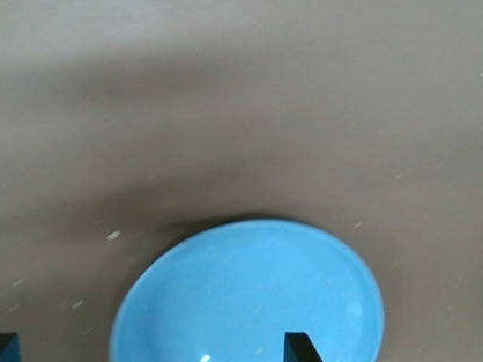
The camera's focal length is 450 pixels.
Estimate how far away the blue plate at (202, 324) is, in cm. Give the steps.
Actual span: about 19.9 cm
Opposite edges: (112, 332), (381, 332)
Span in pixels = 381 - 112 = 269 px
Depth = focal length * actual span / span in pixels = 450 * 19.9 / 269 = 33.3 cm
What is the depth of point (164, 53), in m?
0.283
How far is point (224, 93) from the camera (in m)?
0.293
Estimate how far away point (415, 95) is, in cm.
30.7
